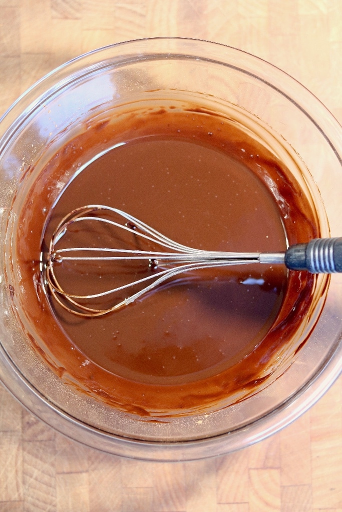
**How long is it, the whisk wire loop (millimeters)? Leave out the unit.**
130

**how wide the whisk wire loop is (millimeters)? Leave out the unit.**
50

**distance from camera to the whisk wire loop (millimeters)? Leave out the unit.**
365

